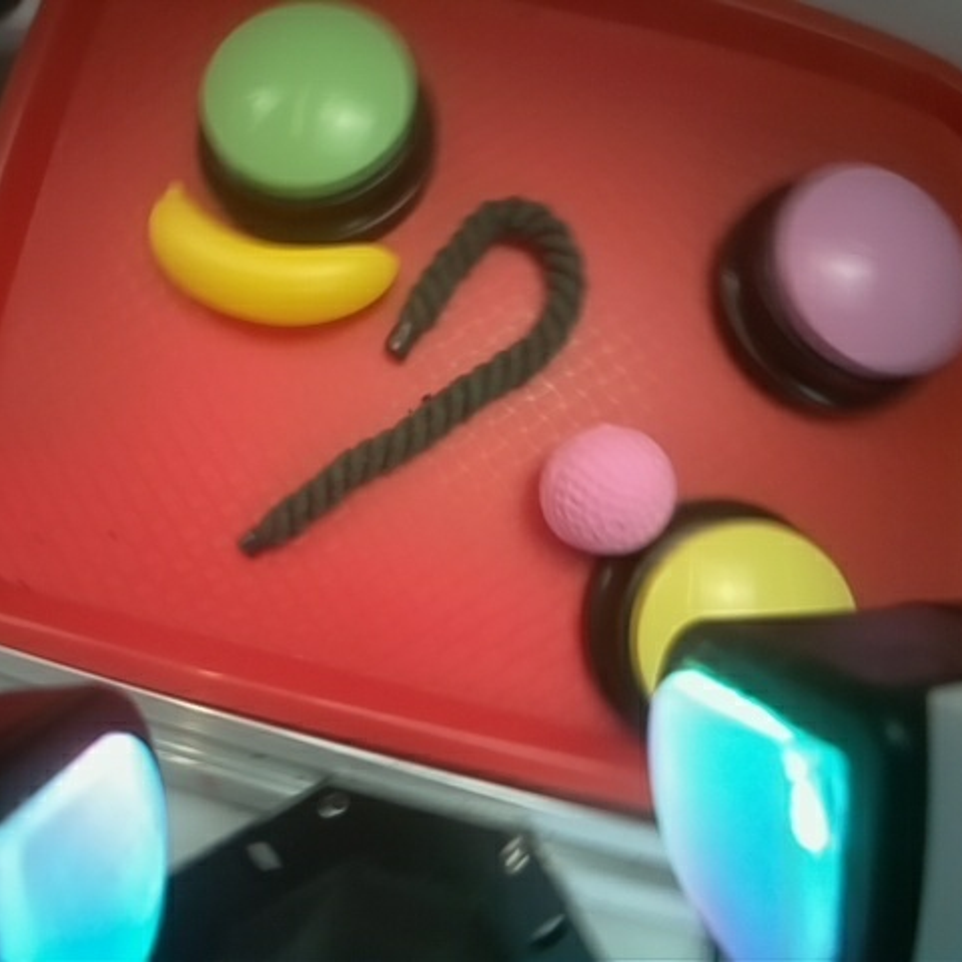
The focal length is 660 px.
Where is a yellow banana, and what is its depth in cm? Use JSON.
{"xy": [265, 273], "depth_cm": 21.3}
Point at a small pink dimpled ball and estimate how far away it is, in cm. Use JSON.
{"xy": [608, 488], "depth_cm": 19.9}
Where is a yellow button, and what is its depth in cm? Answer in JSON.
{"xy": [728, 590], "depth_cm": 19.5}
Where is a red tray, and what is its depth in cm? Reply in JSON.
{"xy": [67, 500], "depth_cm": 23.1}
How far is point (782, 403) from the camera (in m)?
0.234
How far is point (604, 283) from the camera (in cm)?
23.6
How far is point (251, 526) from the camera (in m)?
0.230
